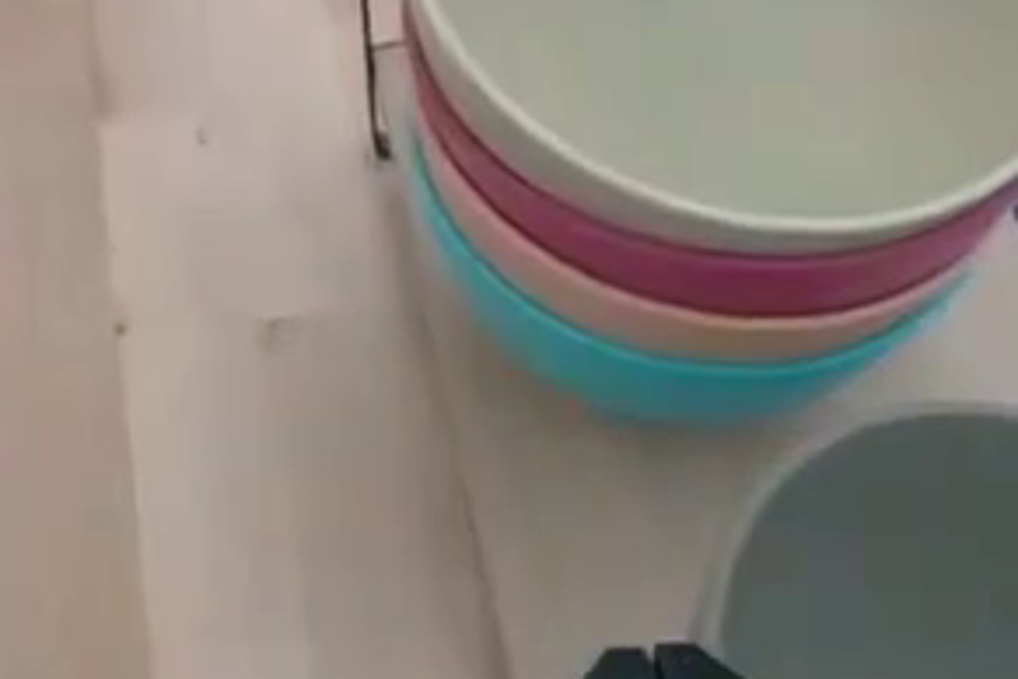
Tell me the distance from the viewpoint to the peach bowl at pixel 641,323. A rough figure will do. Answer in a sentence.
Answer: I'd estimate 24 centimeters.
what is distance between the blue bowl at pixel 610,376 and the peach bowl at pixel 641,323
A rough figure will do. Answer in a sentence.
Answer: I'd say 3 centimeters.
